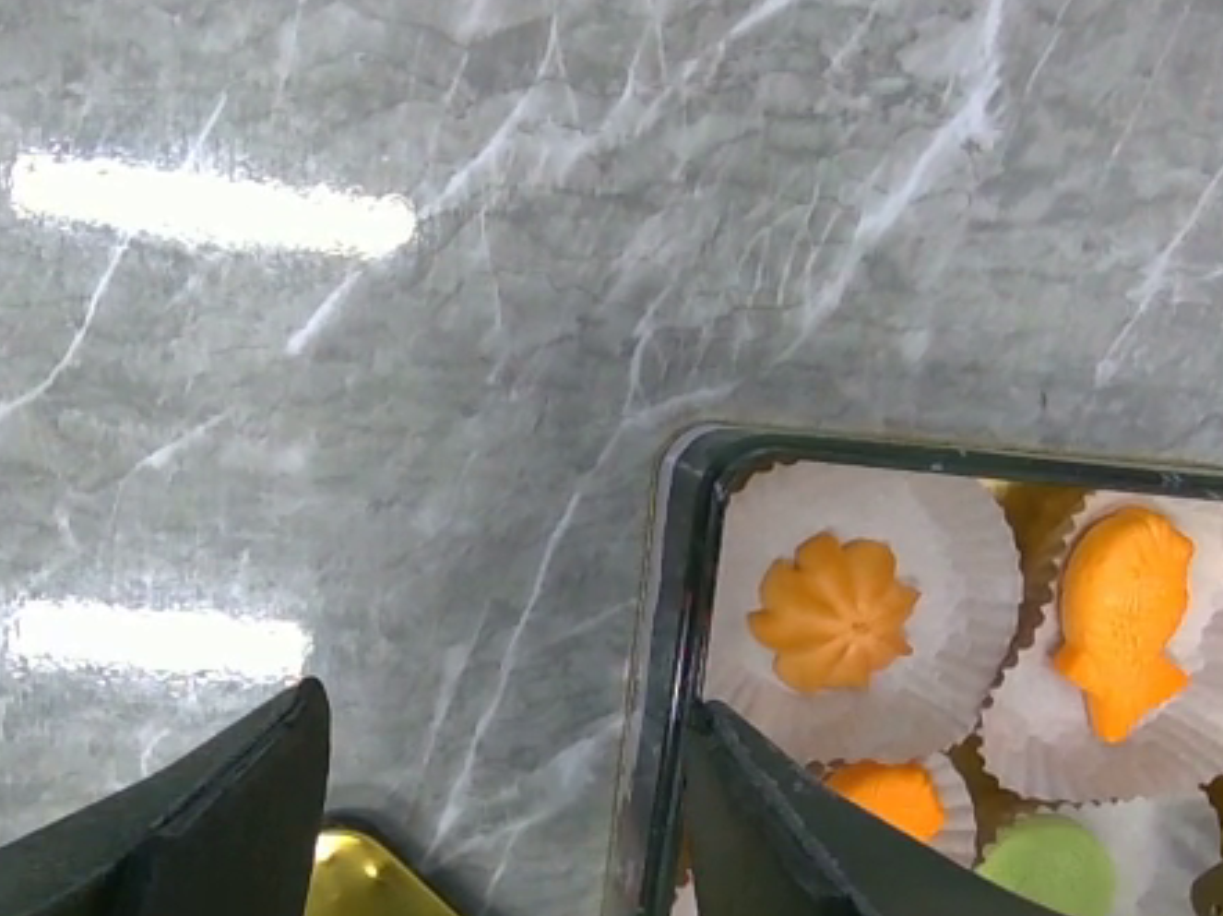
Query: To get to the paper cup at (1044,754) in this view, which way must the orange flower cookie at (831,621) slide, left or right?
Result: right
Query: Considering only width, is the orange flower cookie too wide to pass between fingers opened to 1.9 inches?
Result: Nope.
